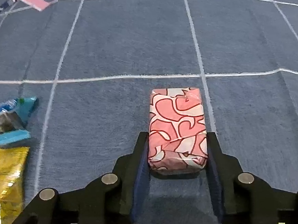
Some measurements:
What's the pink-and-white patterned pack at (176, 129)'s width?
around 3.0 centimetres
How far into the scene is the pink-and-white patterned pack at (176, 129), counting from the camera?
around 11.1 centimetres
